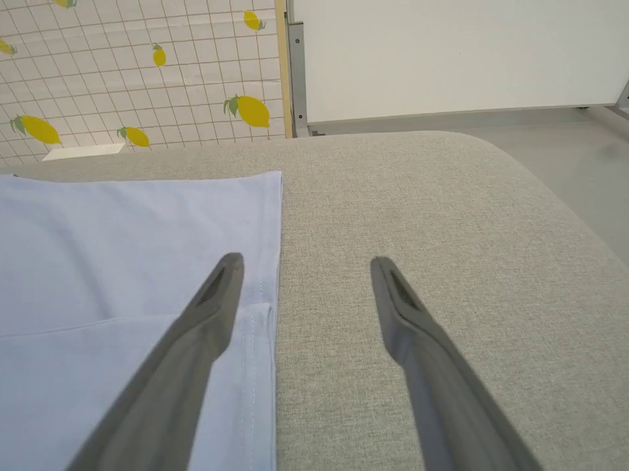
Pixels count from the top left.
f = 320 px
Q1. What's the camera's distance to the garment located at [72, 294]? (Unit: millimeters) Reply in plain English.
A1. I'd estimate 235 millimetres.

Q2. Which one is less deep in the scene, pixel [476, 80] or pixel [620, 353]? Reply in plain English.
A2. That's pixel [620, 353].

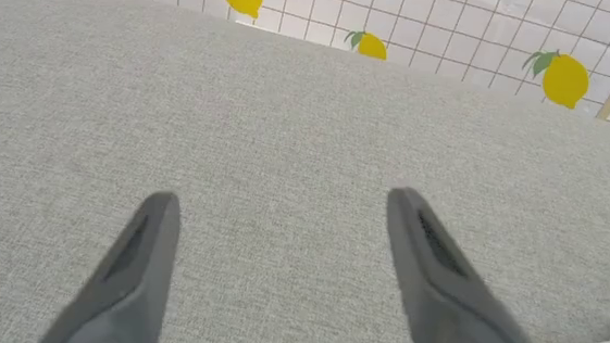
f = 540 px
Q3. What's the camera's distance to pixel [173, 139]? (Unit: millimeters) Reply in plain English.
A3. I'd estimate 293 millimetres.

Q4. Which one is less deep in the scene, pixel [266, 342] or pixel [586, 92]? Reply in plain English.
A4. That's pixel [266, 342].

